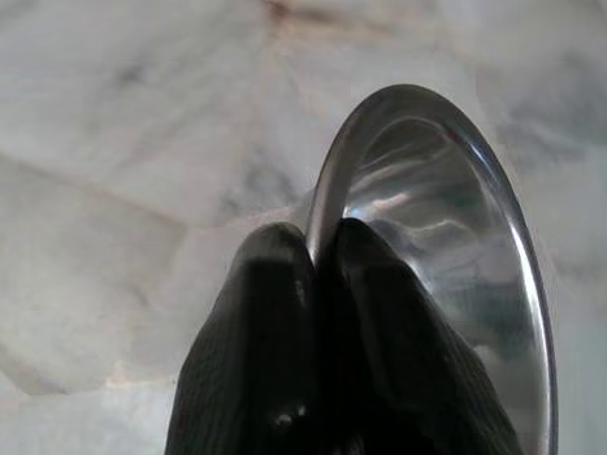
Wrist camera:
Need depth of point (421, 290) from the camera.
I'd say 0.075 m.

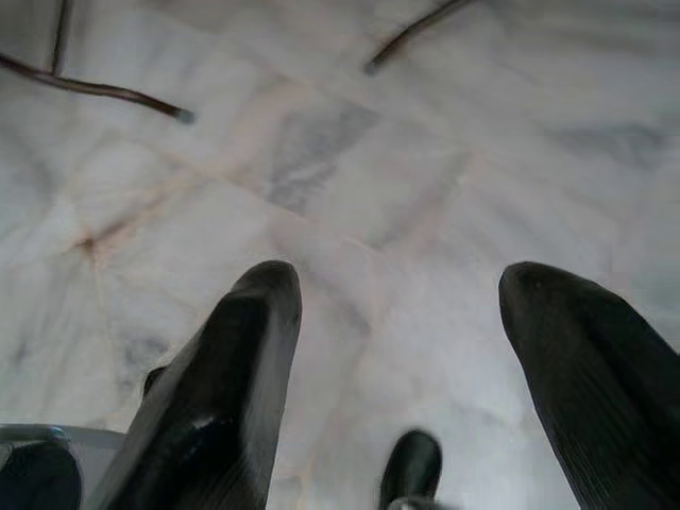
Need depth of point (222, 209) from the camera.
I'd say 0.810 m.

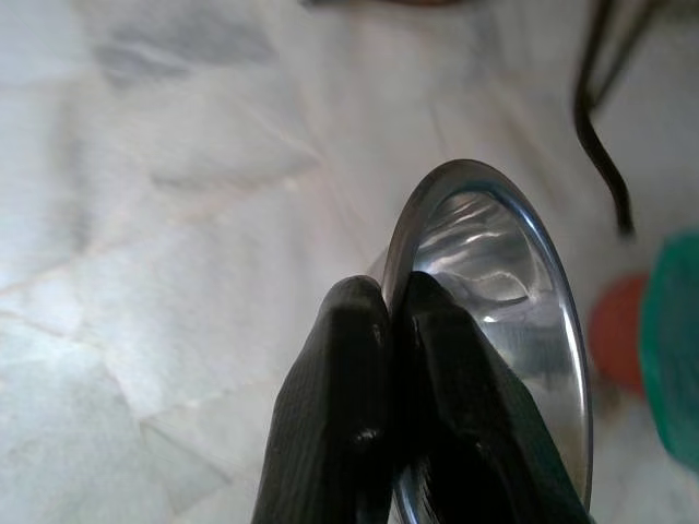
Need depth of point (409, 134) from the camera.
I'd say 0.748 m.

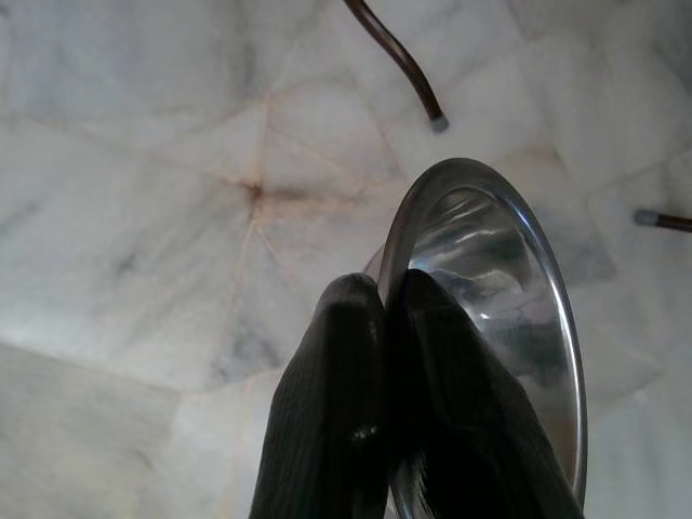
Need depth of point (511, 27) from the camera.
I'd say 0.786 m.

